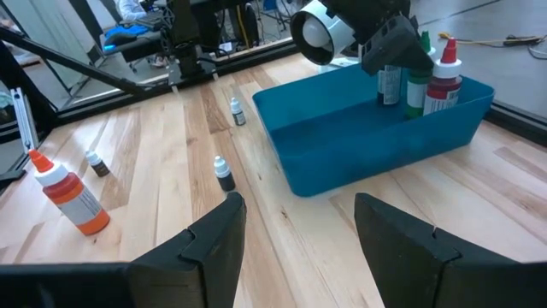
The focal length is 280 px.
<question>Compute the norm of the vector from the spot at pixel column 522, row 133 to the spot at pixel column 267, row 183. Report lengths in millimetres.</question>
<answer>318 mm.</answer>
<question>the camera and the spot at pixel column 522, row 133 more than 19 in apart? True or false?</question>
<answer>False.</answer>
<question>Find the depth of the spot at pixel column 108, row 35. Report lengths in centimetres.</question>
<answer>109.9 cm.</answer>
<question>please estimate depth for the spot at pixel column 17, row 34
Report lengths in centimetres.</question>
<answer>56.1 cm.</answer>
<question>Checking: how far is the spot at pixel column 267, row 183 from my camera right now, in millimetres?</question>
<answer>357 mm.</answer>
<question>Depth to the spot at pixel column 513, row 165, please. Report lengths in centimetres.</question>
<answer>30.1 cm.</answer>
